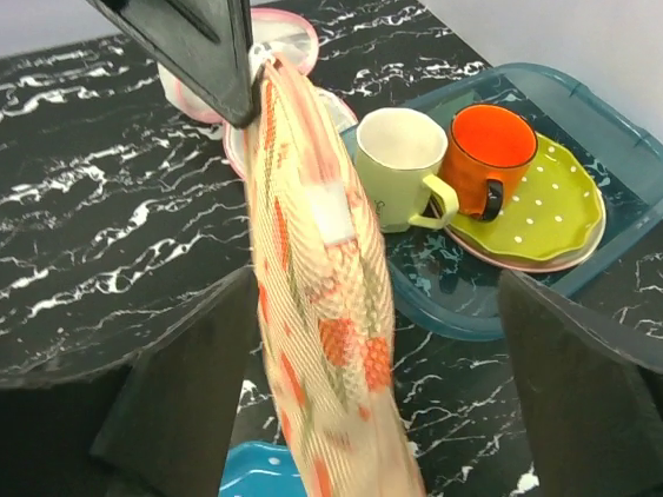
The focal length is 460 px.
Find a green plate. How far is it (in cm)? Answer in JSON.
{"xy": [552, 213], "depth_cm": 51.1}
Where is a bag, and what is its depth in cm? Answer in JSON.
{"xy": [319, 258], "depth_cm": 16.3}
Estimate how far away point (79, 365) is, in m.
0.07
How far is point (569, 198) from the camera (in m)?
0.53
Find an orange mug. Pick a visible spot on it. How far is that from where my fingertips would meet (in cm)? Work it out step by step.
Where the fingertips would meet: at (374, 279), depth ≈ 14.9 cm
Orange mug: at (491, 150), depth ≈ 44.7 cm
Forward = object depth - fingertip depth = 44.7 - 14.9 = 29.8 cm
Right of the fingertips ≈ 11.0 cm
Down from the fingertips ≈ -8.6 cm
Straight-line distance = √(forward² + right² + down²) = √(29.8² + 11.0² + (-8.6)²) = 32.9 cm
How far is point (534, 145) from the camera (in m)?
0.44
